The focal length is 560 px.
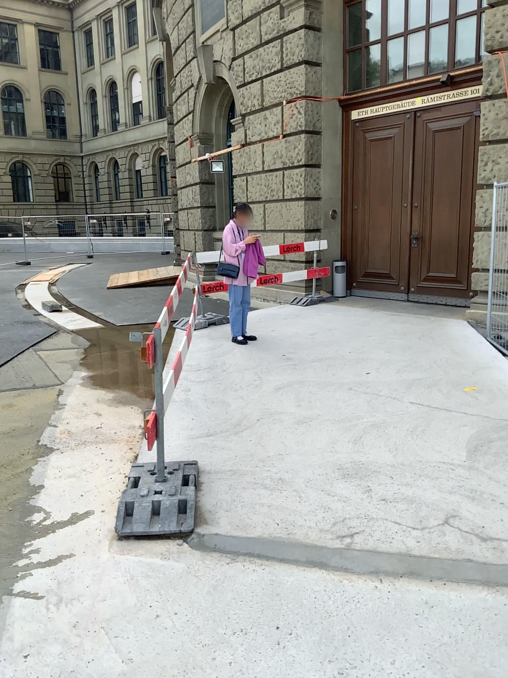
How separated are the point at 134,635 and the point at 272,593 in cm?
60

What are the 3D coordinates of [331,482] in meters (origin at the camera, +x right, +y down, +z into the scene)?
(0.45, 0.86, 3.36)

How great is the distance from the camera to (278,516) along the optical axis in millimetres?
3004

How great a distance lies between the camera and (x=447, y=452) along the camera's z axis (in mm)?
3723

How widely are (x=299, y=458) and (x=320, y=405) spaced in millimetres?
966

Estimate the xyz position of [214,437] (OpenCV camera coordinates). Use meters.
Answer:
(-0.29, 0.72, 4.05)

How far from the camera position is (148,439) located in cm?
312

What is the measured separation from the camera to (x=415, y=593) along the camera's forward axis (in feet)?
8.01

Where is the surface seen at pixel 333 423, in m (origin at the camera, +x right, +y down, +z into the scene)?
(0.59, 0.65, 4.23)

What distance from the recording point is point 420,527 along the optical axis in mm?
2889

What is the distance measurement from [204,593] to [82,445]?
202 centimetres

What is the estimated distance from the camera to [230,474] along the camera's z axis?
3488mm

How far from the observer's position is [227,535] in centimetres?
284

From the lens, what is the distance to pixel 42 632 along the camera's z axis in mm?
2186

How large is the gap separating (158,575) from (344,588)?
83 cm

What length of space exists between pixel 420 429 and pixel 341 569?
1.75 m

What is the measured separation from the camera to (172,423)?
430 centimetres
